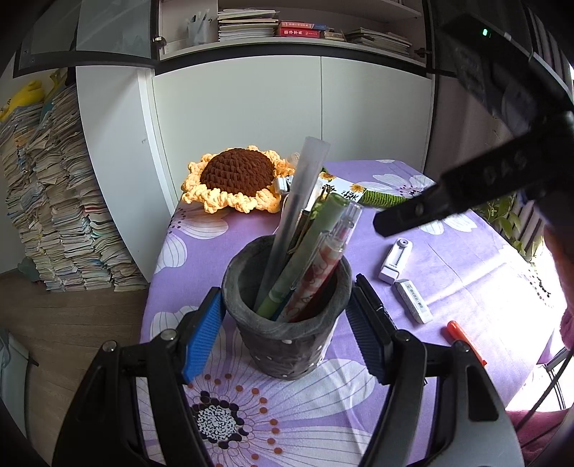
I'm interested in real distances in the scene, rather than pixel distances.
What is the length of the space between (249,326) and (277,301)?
0.025m

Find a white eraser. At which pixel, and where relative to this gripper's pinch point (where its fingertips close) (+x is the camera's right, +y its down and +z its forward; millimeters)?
[413,300], offset (128, 33, 63)

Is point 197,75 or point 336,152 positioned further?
point 336,152

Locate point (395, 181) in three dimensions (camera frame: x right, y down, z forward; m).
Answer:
(0.240, -0.119, 0.442)

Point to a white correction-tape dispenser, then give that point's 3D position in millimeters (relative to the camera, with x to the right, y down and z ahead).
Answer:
[395, 260], at (126, 31, 238)

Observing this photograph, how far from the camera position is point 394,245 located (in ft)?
0.839

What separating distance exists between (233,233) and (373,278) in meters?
0.199

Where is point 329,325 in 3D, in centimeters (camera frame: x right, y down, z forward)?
(1.9, 4.2, 9.4)

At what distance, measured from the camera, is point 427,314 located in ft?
0.584

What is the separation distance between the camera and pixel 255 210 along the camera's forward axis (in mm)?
356

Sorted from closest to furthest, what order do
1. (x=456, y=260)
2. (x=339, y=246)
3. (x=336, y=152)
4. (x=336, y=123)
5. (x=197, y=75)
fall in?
(x=339, y=246)
(x=456, y=260)
(x=197, y=75)
(x=336, y=123)
(x=336, y=152)

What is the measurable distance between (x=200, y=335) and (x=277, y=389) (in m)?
0.107

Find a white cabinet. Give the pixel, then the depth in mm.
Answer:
(233, 108), 566 mm

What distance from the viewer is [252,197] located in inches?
13.01

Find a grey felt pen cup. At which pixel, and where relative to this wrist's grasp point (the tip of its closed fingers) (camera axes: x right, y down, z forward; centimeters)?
[287, 327], offset (0.0, 0.7, -3.7)

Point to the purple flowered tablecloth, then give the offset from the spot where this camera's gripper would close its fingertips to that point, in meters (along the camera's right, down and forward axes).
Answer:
[448,280], offset (0.201, 0.023, 0.087)

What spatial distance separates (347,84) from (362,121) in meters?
0.151

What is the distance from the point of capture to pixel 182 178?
0.654 metres

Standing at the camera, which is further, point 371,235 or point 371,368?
point 371,235

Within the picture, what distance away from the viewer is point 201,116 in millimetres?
555

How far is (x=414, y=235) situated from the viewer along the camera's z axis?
294 mm

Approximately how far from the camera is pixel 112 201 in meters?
0.551

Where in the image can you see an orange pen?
[463,338]
